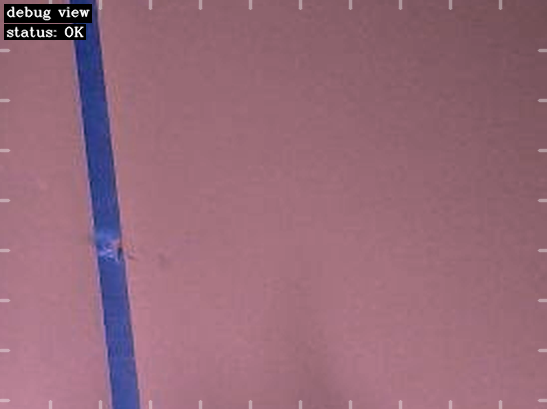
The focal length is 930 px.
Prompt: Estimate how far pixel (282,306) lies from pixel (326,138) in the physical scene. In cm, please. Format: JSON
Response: {"result_cm": 6.4}

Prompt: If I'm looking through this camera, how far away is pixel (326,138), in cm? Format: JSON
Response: {"result_cm": 34.7}

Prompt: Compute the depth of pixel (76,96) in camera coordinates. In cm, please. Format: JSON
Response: {"result_cm": 34.4}

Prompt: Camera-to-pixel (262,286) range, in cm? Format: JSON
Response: {"result_cm": 33.6}

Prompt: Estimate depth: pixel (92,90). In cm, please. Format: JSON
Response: {"result_cm": 34.5}

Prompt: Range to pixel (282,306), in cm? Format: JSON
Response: {"result_cm": 33.5}

